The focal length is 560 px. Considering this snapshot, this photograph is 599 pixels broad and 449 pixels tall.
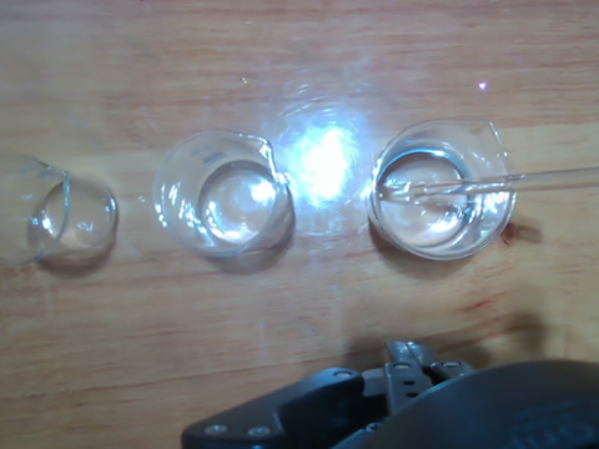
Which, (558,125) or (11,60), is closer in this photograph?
(558,125)

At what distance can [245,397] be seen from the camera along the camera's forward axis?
45.1cm

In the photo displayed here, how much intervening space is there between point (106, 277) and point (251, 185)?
0.457ft

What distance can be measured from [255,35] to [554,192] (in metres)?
0.268

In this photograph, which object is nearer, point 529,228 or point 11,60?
point 529,228

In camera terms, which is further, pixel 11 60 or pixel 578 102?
pixel 11 60

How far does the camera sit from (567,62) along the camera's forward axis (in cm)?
44.0

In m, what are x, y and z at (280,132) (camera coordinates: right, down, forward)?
(-0.016, -0.074, 0.454)

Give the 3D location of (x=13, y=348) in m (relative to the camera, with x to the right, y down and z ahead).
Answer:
(-0.232, 0.101, 0.464)

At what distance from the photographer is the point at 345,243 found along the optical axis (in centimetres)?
44.9

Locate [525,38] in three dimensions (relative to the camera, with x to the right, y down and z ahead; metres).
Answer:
(0.178, -0.147, 0.443)

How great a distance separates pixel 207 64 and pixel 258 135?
0.071m

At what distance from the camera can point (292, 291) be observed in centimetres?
45.1

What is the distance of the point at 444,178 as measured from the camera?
1.418ft

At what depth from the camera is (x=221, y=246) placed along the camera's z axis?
455 mm

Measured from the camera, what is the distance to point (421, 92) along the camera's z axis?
0.448 meters

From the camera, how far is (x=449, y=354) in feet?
1.449

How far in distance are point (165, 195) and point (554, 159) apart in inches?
12.18

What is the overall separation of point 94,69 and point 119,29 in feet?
0.125

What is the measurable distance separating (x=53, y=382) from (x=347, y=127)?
0.314 metres

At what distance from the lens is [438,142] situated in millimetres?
411
